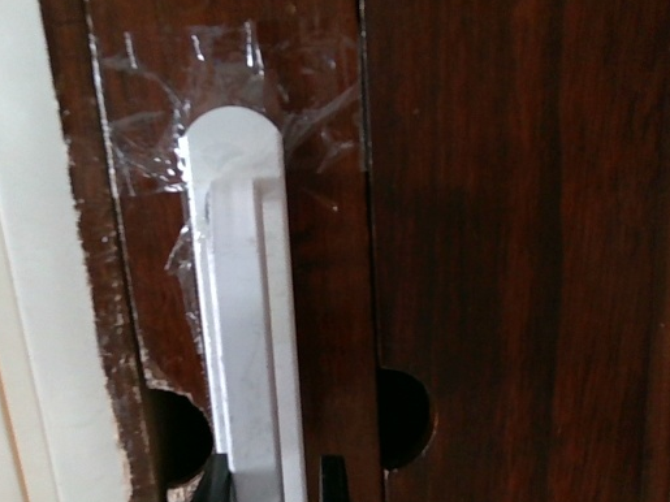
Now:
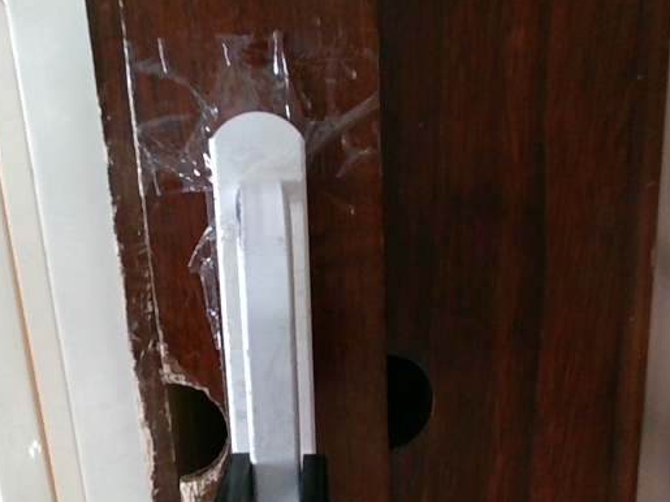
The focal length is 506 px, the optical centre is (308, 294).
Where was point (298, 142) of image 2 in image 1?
[275, 137]
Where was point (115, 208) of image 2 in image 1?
[78, 213]
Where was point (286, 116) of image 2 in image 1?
[262, 110]
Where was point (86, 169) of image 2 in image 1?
[47, 170]
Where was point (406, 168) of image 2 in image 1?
[401, 160]
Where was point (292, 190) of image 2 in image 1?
[269, 187]
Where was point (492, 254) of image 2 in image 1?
[500, 255]
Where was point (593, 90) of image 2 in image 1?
[617, 65]
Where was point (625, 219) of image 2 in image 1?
[654, 212]
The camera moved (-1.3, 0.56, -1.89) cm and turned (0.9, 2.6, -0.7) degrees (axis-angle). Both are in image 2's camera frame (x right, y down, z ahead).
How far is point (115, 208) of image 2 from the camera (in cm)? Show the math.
Match in image 1: (78, 213)
Lens distortion: small
Corrected for the turn = (78, 213) rotated by (-0.9, -2.6, 0.7) degrees = (51, 216)
Disparity in x = 51 - 115 = -64 px
Pixels from centre = 51 - 308 = -257 px
Depth = (focal length × move right - pixels from centre × move ahead) / disparity = (506 × (-1.3) - (-257) × (-1.89)) / (-64) = (-657.8 - 485.73) / (-64) = -1143.53 / (-64) = 17.9 cm
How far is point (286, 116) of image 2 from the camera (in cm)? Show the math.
Match in image 1: (262, 110)
Lens distortion: small
Corrected for the turn = (262, 110) rotated by (-0.9, -2.6, 0.7) degrees = (241, 117)
Disparity in x = 241 - 286 = -45 px
Pixels from centre = 241 - 308 = -67 px
Depth = (focal length × move right - pixels from centre × move ahead) / disparity = (506 × (-1.3) - (-67) × (-1.89)) / (-45) = (-657.8 - 126.63) / (-45) = -784.43 / (-45) = 17.4 cm
